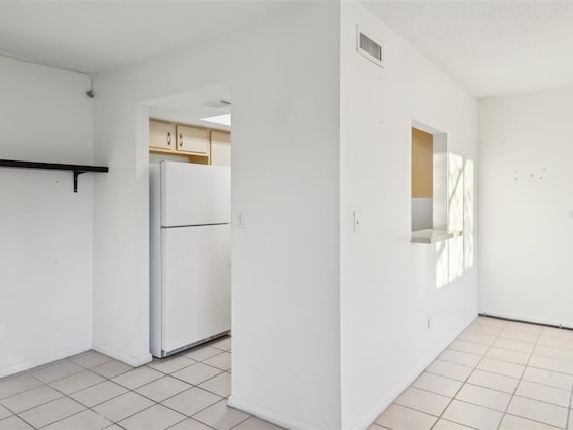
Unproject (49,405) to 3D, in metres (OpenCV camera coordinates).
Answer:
(-1.53, 1.23, 2.71)

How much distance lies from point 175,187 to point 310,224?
5.36 ft

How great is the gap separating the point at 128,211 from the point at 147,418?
158 cm

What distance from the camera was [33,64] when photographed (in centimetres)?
329

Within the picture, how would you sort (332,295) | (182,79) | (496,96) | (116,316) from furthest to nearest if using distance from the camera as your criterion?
(496,96)
(116,316)
(182,79)
(332,295)

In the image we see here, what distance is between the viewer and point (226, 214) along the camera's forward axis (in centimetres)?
394

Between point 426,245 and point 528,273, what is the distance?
1927 millimetres

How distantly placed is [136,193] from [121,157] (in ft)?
1.15

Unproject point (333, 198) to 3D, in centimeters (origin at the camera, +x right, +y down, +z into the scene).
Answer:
(25, -9, 221)

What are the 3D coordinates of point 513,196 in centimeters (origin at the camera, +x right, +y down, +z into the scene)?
(241, -20, 447)

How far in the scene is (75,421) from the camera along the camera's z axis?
2.51 metres

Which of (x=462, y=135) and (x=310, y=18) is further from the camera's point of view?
(x=462, y=135)

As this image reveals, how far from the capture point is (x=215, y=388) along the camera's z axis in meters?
2.94

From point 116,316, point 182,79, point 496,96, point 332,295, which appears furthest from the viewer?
point 496,96

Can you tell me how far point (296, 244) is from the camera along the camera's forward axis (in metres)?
2.37

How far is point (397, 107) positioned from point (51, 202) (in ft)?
9.16

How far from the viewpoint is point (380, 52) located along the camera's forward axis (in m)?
2.54

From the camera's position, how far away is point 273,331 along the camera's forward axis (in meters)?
2.46

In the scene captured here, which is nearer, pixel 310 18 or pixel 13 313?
pixel 310 18

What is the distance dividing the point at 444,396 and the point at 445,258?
3.94ft

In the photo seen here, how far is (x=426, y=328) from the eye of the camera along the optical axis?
3.23 meters

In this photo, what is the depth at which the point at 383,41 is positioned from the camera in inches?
101

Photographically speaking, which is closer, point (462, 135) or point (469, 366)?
point (469, 366)
